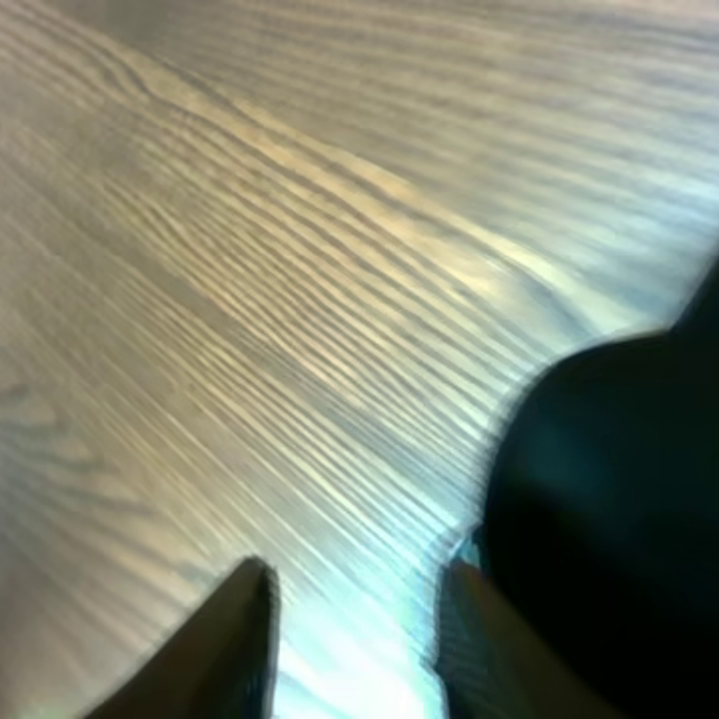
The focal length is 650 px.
> how far ahead along the gripper direction is the dark fabric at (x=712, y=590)
Roughly is fine.
The approach depth from the fingertips to the dark fabric is about 53 millimeters.
> Lateral shift needed to align the end effector with the dark fabric? Roughly is fine.
The lateral offset of the dark fabric from the gripper fingertips is 91 millimeters right.
